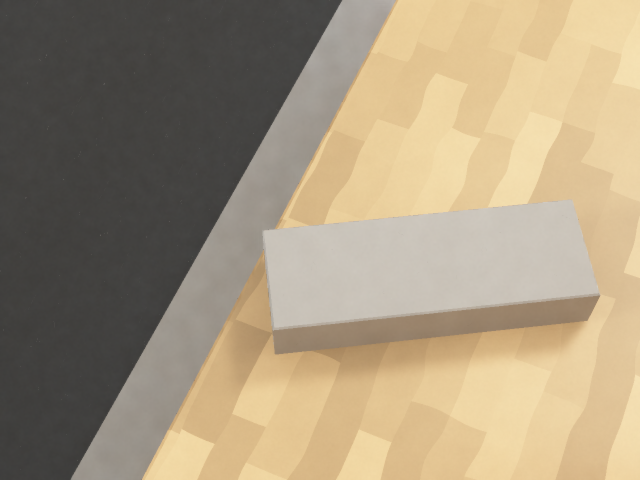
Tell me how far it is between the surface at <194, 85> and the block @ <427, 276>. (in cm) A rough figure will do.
82 centimetres
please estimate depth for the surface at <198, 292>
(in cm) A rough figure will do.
151 centimetres
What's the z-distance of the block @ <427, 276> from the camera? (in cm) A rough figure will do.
53 centimetres
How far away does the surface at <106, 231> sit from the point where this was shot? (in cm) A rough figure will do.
119 centimetres
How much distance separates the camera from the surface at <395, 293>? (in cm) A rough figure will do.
52 centimetres
